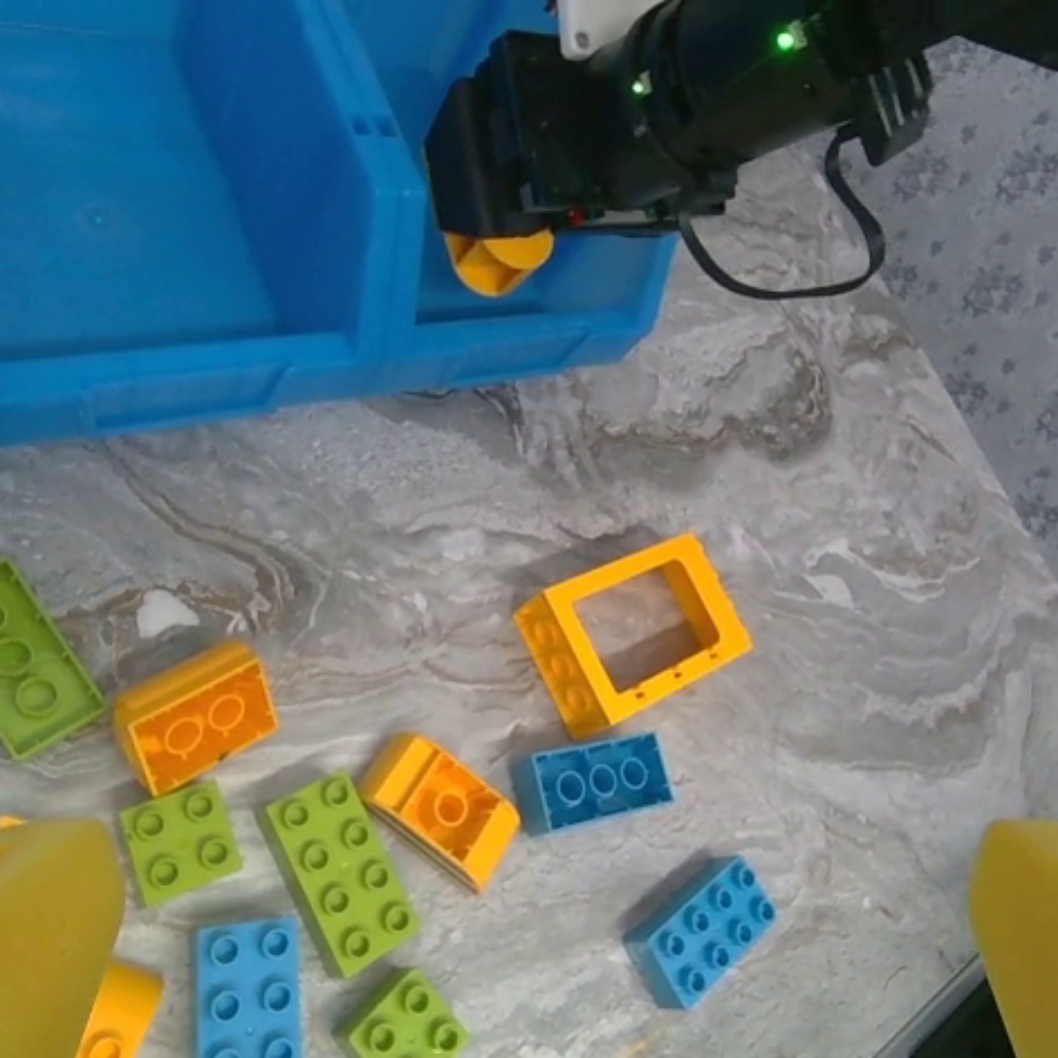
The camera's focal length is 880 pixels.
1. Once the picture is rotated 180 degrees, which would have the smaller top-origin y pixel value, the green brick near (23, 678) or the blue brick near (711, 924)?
the blue brick
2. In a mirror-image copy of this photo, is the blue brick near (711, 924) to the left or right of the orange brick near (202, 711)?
left
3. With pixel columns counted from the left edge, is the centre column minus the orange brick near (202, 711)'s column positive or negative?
positive
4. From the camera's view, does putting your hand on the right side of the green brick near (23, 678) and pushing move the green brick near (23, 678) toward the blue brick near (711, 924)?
no
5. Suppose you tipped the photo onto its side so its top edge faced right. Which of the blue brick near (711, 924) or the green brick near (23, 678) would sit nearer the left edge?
the blue brick
